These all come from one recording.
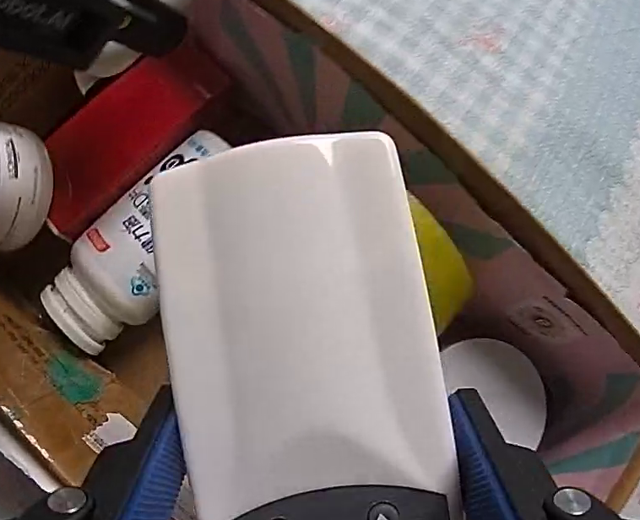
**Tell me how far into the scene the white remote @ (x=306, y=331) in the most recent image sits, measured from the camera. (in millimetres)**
99mm

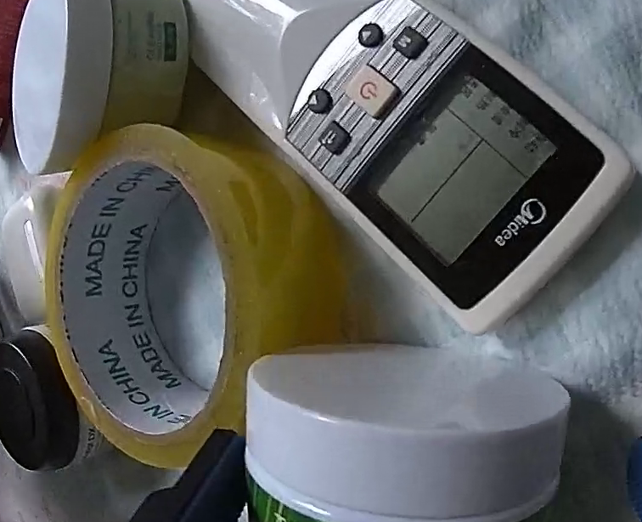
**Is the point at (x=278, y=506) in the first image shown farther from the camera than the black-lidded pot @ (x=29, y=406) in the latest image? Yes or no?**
No

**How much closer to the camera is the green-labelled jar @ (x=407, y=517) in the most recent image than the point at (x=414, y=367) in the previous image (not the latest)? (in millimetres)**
29mm

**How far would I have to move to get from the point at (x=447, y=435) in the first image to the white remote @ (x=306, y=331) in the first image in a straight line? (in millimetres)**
35mm

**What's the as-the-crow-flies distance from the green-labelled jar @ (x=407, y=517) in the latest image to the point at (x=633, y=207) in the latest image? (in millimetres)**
78mm

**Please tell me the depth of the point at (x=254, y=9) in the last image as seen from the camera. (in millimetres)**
132mm

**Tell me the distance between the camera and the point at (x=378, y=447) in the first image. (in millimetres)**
94mm

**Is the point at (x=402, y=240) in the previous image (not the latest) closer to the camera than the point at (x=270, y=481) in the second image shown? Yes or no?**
No

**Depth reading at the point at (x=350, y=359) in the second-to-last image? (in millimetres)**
99mm

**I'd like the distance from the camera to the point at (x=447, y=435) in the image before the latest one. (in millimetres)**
96mm

